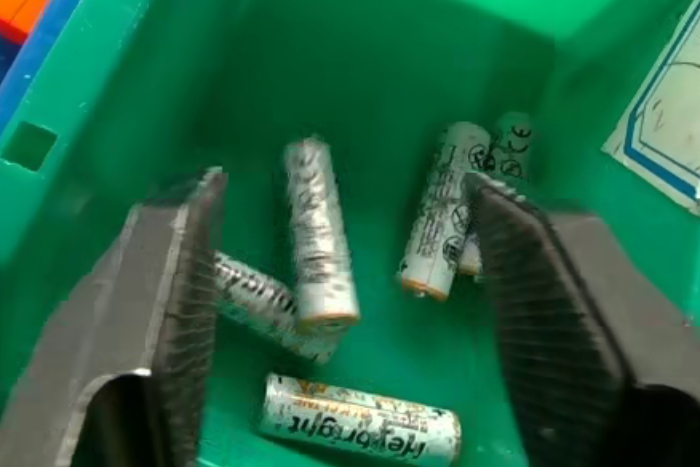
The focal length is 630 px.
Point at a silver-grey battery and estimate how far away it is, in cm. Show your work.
Pixel: (258, 299)
Edges: (259, 333), (284, 286)
Span in pixels = √((284 − 259)² + (333 − 286)²) = 53 px
Physical span ≈ 1.3 cm
Depth = focal length × physical span / span in pixels = 630 × 1.3 / 53 = 15.5 cm
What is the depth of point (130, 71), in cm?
11.5
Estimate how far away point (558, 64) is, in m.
0.203
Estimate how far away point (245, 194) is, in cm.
18.1
